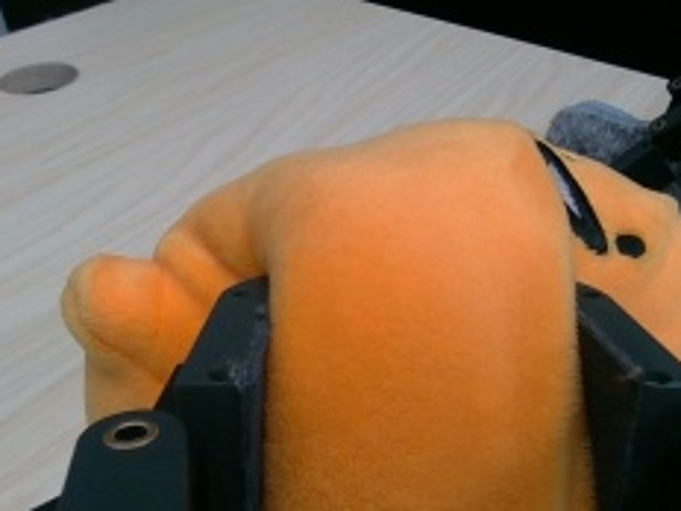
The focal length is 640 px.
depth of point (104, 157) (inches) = 13.5
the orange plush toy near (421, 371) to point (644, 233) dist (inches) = 2.9
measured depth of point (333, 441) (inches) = 3.1
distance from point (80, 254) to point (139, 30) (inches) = 10.5
